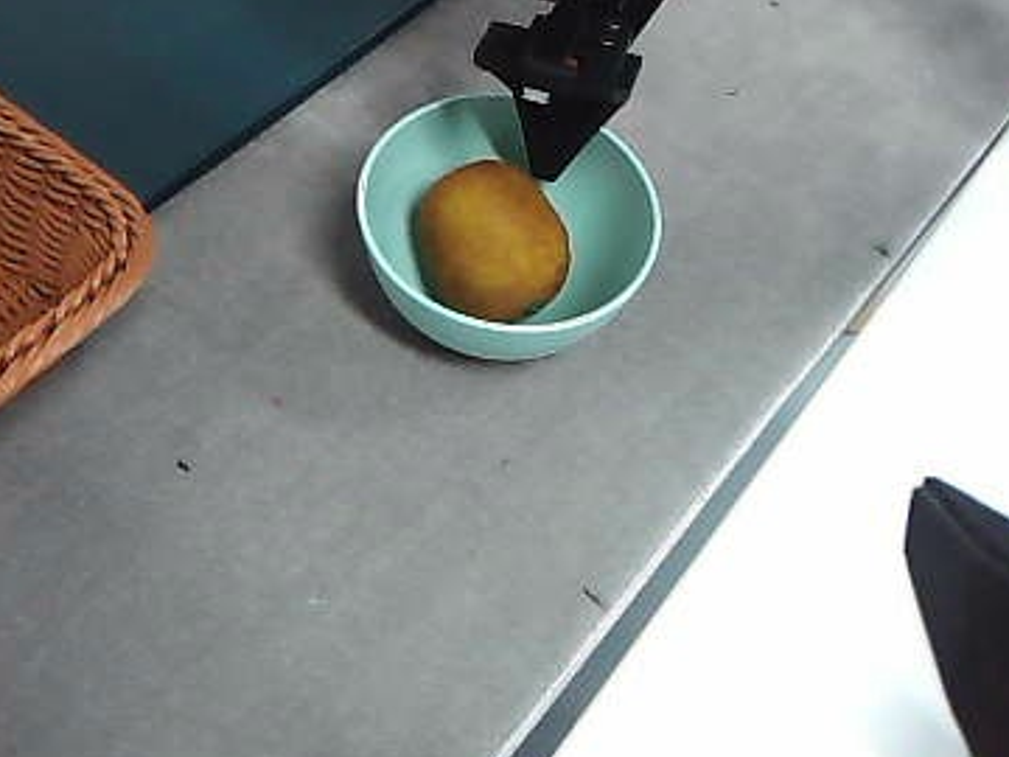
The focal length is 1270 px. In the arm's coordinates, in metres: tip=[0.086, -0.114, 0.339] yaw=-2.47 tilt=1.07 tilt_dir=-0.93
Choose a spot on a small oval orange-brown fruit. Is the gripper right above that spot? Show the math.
Small oval orange-brown fruit: at (491, 239)
Going straight down, the gripper lands: below the image
Error right in the image ≈ 0.036 m
Error up in the image ≈ 0.261 m
Image right, in the arm's axes = (cos(yaw), sin(yaw)) = (cos(-2.47), sin(-2.47)) = (-0.783, -0.622)
Image up, in the arm's axes = (-sin(yaw), cos(yaw)) = (0.622, -0.783)
Move = error right × image right + error up × image up = 0.036 × (-0.783, -0.622) + 0.261 × (0.622, -0.783) = (0.134, -0.227) m
Goal = tip + move = (0.086, -0.114) + (0.134, -0.227) = (0.220, -0.341) m
Distance to move = √(0.134² + (-0.227)²) = 0.264 m
Lined up (within 0.02 m)? 0.264 ≥ 0.02, so no
